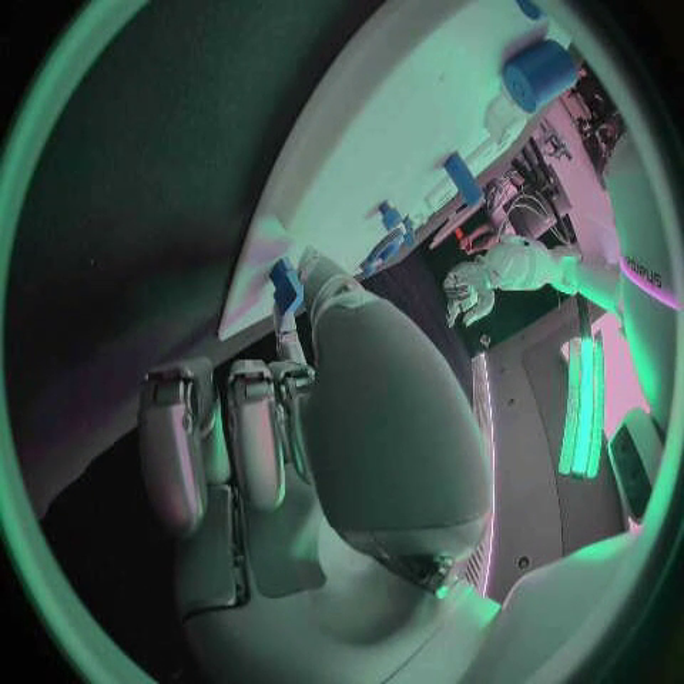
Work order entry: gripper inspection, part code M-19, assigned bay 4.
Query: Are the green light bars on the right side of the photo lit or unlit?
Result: The green light bars are lit.
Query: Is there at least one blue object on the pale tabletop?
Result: Yes, there are blue objects on the pale tabletop.
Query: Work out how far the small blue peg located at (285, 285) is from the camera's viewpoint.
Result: 120 millimetres
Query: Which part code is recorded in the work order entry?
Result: Part code M-19.
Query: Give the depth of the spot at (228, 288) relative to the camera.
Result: 113 millimetres
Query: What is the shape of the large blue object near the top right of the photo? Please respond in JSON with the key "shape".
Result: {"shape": "cylindrical"}
